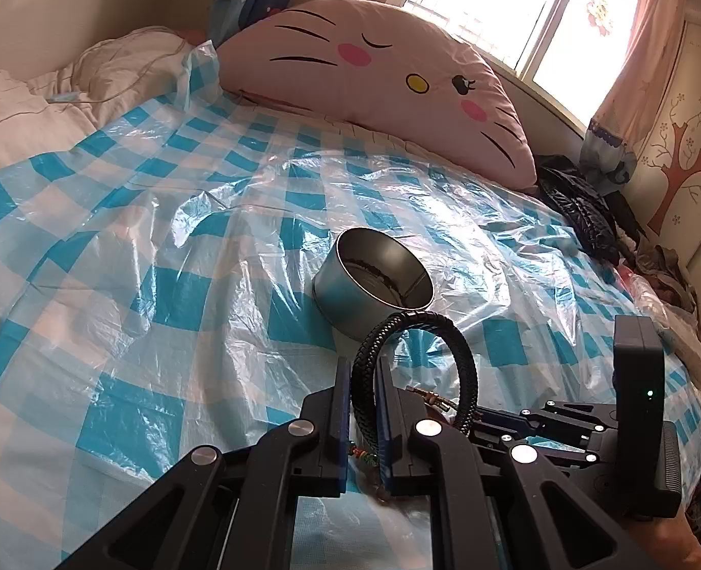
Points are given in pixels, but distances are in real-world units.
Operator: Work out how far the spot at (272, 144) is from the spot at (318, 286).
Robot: 43.3 cm.
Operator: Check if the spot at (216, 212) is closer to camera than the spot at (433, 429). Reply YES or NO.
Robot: NO.
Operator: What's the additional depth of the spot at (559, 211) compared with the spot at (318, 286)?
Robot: 60.2 cm.
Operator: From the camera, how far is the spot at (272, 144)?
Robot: 57.2 cm.
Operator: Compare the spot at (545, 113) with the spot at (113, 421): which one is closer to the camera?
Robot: The spot at (113, 421).
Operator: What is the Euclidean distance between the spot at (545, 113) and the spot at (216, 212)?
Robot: 139.9 cm.
